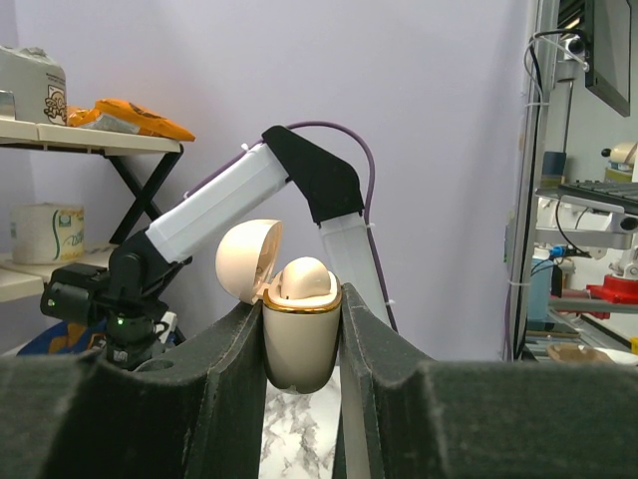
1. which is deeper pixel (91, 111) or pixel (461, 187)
pixel (461, 187)
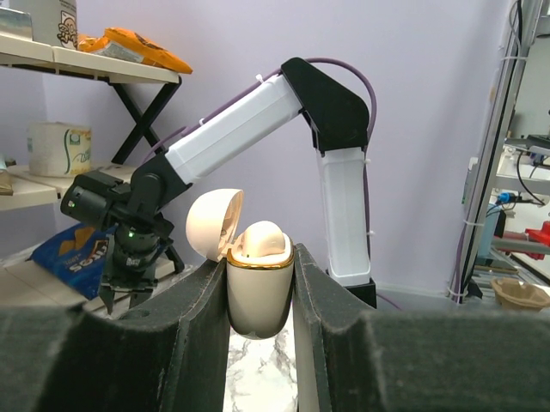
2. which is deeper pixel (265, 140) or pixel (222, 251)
pixel (265, 140)
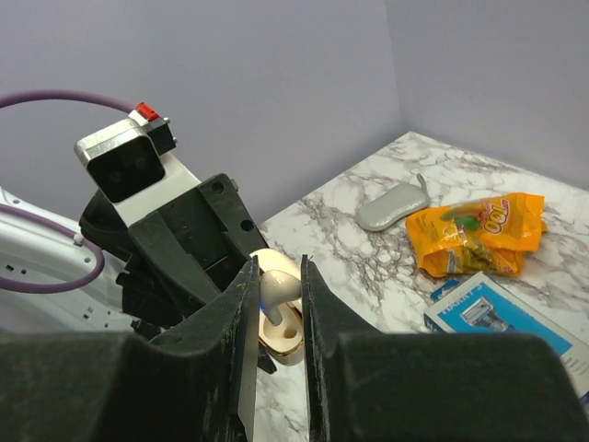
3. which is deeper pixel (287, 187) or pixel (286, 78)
pixel (287, 187)
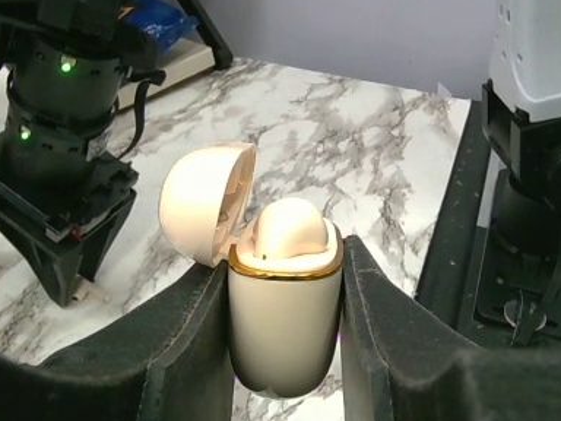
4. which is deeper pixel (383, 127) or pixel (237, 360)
pixel (383, 127)
